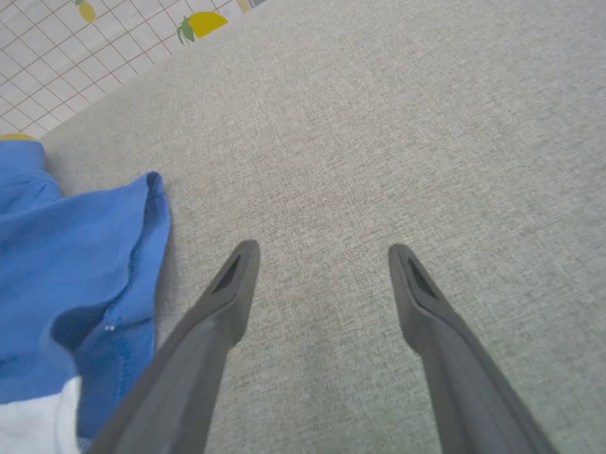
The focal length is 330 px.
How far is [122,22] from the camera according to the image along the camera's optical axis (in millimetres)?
695

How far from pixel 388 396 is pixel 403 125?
11.6 cm

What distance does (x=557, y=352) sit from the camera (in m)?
0.096

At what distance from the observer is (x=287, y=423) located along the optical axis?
0.113 m

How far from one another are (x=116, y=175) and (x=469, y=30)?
0.233 metres

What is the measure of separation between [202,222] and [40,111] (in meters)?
0.911

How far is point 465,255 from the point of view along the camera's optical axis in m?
0.117

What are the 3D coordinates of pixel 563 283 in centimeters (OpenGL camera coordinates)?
(8.5, -1.8, -10.3)

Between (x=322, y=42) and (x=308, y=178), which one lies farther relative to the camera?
(x=322, y=42)

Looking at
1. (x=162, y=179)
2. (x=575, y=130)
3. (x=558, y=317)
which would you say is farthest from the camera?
(x=162, y=179)

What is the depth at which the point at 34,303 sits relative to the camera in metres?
0.169

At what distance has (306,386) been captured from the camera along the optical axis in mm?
116

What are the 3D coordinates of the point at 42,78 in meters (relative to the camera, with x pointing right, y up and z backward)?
(-0.599, 0.341, -0.740)

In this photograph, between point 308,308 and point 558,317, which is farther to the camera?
point 308,308

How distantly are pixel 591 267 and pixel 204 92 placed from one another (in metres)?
0.239

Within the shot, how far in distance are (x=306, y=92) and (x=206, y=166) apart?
72mm

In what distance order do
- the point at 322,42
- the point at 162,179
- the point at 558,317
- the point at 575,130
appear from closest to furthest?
the point at 558,317, the point at 575,130, the point at 162,179, the point at 322,42

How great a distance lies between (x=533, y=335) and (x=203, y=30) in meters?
0.842

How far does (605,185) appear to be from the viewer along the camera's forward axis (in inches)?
4.38

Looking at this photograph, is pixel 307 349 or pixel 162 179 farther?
pixel 162 179

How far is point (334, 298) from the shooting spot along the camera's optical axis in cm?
12.6

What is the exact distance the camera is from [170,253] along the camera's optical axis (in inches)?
6.51

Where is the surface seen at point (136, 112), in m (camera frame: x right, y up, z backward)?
(-0.136, 0.094, -0.268)
